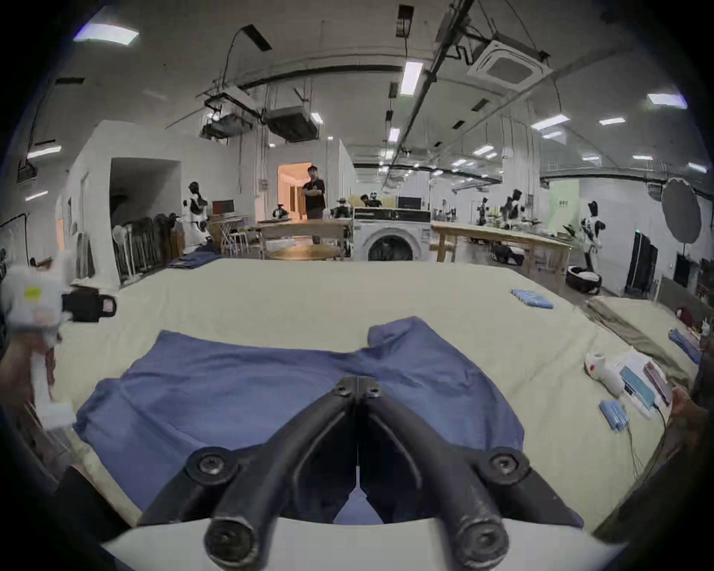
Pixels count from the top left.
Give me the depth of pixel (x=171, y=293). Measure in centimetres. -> That's 58.1 centimetres.
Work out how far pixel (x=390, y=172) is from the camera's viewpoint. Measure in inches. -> Pixel (x=390, y=172) sits about 293.6 inches away.
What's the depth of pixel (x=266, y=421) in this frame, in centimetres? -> I'd say 21.2 centimetres.
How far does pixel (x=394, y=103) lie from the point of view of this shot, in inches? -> It's roughly 229.9 inches from the lens.
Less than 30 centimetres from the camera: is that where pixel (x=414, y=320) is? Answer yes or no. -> No
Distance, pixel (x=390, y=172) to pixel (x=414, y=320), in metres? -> That's roughly 8.427 metres.
